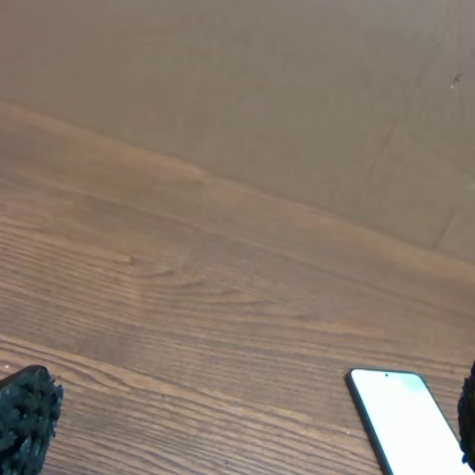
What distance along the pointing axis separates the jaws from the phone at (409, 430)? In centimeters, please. 15.6 cm in the pointing direction.
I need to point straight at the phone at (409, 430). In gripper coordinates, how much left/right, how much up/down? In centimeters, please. Shift 11.0 cm right and 20.1 cm down.
